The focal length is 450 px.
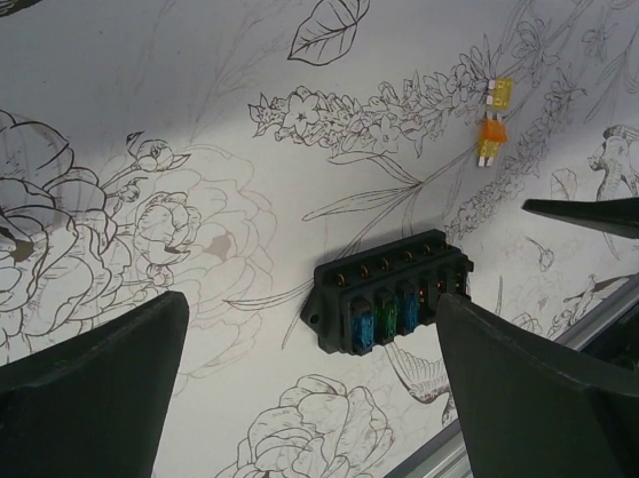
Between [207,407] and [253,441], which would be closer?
[207,407]

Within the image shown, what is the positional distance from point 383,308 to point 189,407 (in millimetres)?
111

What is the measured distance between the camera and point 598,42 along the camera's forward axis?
1.089 feet

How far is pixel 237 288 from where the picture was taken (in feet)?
0.717

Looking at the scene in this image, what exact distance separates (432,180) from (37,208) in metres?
0.206

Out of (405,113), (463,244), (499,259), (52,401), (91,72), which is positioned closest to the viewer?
(52,401)

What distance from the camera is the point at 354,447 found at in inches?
11.90

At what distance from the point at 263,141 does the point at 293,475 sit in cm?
20.6

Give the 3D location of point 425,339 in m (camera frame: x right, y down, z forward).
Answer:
(0.074, 0.070, 0.313)

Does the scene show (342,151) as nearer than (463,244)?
Yes

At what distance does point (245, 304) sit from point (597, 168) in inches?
12.91

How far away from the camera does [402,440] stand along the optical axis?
332 mm

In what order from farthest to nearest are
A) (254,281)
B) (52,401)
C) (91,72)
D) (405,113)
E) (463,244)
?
(463,244)
(405,113)
(254,281)
(91,72)
(52,401)

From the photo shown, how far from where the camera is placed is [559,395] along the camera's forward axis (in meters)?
0.075

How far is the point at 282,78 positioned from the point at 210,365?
142mm

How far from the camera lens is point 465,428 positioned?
12.1 centimetres

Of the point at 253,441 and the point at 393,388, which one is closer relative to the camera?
the point at 253,441

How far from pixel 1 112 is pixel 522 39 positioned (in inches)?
11.18

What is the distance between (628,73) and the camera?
0.366 metres

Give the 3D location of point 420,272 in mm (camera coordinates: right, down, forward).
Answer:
(57, 19, 253)

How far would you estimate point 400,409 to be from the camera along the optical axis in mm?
320

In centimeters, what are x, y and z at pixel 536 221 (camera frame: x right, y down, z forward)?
(16.9, -1.4, 35.0)

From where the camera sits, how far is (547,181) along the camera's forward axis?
0.344 m
